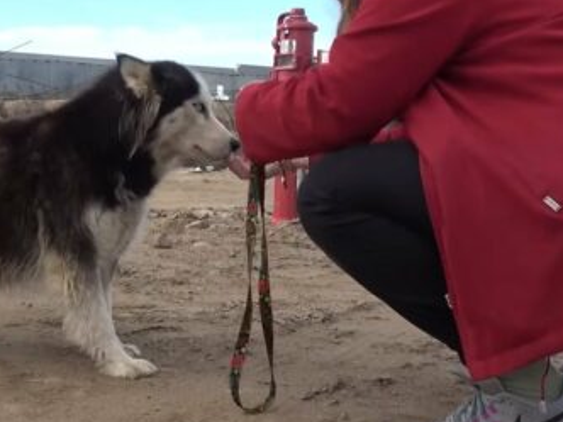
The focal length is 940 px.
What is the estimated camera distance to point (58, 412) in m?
3.16

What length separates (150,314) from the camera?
4.71 metres

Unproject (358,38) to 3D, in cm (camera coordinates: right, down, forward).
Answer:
(19, -42, 227)

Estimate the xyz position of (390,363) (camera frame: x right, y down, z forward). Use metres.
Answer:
(0.43, 0.61, 3.74)

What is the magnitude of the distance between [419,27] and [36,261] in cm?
223

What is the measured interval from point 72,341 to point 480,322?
2122 millimetres

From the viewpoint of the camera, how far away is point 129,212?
3907 millimetres

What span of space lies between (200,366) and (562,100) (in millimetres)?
2075

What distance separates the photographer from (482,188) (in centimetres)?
217

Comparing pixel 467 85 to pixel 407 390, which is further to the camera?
pixel 407 390

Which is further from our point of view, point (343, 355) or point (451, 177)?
point (343, 355)

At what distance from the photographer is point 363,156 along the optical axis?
2.50 m

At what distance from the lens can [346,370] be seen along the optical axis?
144 inches

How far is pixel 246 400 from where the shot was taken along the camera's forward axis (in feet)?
10.6

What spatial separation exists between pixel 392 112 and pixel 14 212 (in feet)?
6.53

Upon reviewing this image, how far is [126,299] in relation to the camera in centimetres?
499

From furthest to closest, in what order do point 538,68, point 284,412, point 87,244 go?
point 87,244, point 284,412, point 538,68

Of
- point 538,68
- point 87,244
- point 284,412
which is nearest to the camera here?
point 538,68

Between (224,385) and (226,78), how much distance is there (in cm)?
1413

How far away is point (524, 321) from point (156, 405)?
4.96ft

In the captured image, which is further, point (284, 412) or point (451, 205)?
point (284, 412)

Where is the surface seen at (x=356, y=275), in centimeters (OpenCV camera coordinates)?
(21, 18, 266)

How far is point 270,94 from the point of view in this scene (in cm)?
251
